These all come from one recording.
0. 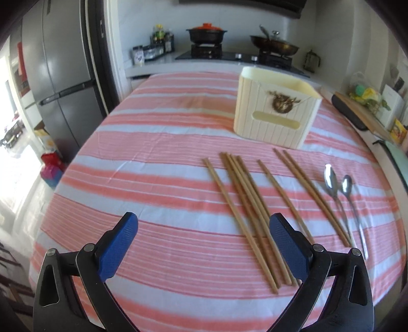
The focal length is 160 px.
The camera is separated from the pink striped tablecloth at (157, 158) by 11 inches.
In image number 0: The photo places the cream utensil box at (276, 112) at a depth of 10 inches.
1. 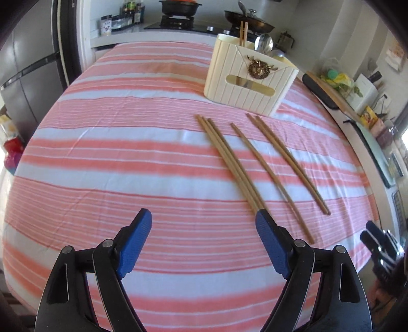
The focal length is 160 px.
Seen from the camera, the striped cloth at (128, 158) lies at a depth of 7 inches.
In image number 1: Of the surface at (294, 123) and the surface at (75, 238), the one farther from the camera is the surface at (294, 123).
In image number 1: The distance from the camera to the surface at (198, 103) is 11 inches.
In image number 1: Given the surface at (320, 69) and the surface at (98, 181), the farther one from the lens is the surface at (320, 69).
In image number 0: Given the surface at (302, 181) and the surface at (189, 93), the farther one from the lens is the surface at (189, 93).
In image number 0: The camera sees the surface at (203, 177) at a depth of 10 inches.
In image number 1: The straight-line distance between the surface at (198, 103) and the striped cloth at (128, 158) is 6 inches.
